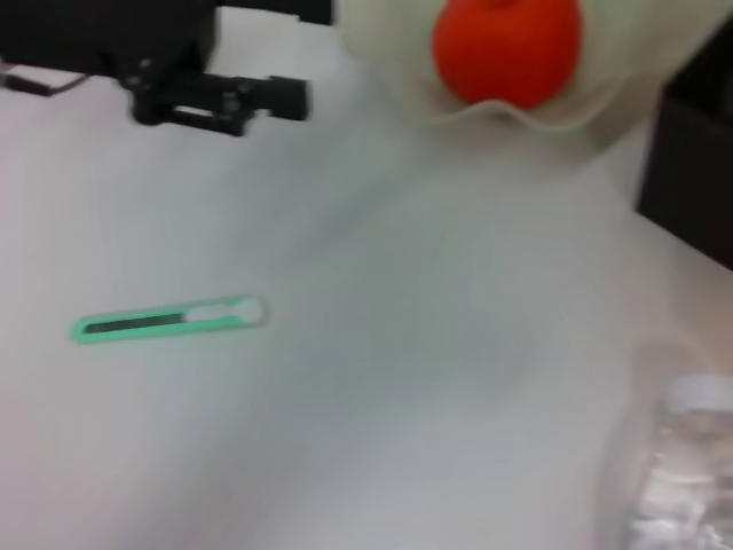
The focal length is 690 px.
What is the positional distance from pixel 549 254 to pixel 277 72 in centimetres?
22.9

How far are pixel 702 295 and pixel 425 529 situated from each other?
184mm

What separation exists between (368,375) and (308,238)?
0.314 feet

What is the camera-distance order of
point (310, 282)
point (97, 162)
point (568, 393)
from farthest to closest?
point (97, 162) > point (310, 282) > point (568, 393)

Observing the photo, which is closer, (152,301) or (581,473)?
(581,473)

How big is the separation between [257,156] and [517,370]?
0.723 ft

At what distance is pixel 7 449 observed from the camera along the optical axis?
42.1 cm

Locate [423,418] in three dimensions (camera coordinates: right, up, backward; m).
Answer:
(0.026, -0.075, -0.367)

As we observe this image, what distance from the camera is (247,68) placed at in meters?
0.488

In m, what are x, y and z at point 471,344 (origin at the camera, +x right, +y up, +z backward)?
(0.053, -0.037, -0.375)

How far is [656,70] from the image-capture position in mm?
373

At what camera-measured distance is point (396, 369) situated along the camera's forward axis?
0.380 m

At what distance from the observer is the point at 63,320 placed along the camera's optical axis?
0.447 meters

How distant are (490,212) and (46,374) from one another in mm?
290

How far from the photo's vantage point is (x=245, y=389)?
1.305 ft

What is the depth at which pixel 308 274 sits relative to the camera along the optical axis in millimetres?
415

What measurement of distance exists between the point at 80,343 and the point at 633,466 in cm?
32.8

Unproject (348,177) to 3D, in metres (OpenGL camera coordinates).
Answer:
(-0.016, 0.062, -0.435)

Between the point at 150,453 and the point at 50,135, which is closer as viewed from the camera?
the point at 150,453

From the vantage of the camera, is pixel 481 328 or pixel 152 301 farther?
pixel 152 301

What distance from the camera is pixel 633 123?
40.0cm

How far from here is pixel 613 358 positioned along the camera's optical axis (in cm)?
35.5

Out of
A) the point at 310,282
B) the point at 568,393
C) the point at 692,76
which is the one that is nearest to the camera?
the point at 692,76
